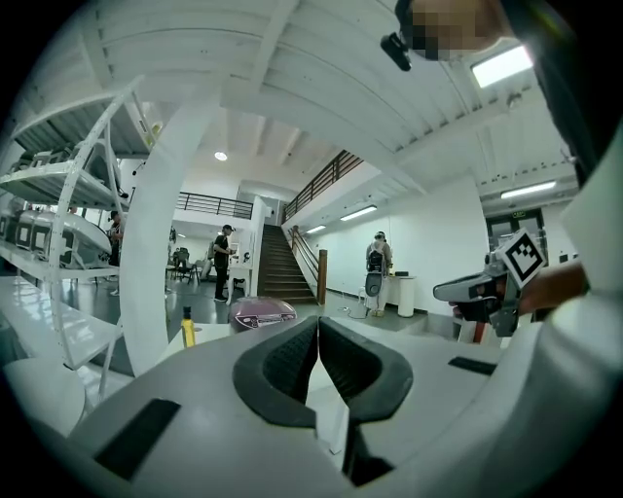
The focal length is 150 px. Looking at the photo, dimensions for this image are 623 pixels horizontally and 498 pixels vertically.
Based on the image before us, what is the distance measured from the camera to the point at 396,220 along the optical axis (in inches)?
122.60

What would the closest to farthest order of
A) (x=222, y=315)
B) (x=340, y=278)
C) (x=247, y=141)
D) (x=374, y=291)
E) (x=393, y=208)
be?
1. (x=222, y=315)
2. (x=374, y=291)
3. (x=393, y=208)
4. (x=340, y=278)
5. (x=247, y=141)

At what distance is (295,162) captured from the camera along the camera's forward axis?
715.0 centimetres

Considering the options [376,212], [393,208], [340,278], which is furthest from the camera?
[340,278]

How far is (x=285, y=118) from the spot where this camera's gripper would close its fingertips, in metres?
1.834

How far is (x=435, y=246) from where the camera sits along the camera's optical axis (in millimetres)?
2303

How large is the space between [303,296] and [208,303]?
6.691ft

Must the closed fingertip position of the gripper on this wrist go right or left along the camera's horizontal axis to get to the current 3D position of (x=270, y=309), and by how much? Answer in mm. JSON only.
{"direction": "left", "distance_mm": 175}

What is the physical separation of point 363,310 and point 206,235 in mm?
6732

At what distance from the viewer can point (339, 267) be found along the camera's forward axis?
474.0 centimetres

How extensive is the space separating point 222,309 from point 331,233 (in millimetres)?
4152

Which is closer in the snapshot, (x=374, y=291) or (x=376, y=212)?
(x=374, y=291)

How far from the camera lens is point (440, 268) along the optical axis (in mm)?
2177

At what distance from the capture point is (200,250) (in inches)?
214.42

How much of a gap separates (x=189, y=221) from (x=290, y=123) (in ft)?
20.518

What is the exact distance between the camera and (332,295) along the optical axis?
430.3cm

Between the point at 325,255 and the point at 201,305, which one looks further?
the point at 325,255

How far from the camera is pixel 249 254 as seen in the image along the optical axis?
11.526 feet

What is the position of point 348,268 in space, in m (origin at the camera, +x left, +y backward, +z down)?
(-1.006, -4.395, 0.653)

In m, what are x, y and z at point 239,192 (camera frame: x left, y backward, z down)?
(4.009, -7.050, -2.974)

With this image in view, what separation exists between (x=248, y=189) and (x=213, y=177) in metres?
1.894

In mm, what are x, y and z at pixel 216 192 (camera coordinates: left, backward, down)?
(4590, -5844, -2598)

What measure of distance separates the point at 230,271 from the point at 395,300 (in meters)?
3.402

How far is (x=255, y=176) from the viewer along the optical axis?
6734 millimetres

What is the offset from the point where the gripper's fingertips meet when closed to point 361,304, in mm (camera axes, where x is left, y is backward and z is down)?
(-1086, -3128, 1300)

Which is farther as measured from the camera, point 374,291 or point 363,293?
point 363,293

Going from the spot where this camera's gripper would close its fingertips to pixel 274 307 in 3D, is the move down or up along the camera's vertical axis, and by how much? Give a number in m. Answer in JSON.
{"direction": "down", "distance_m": 0.180}
